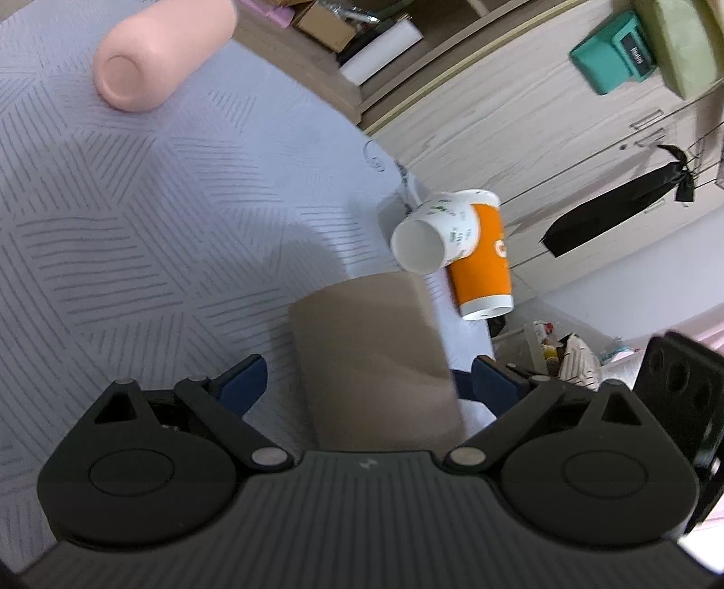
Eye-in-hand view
> What's the actual width across the cup at pixel (451,226)?
In reality, the cup at pixel (451,226) is 0.059 metres wide.
> The cup at pixel (451,226) is how far from the camera?
The z-distance from the camera to the cup at pixel (451,226) is 0.285 metres.
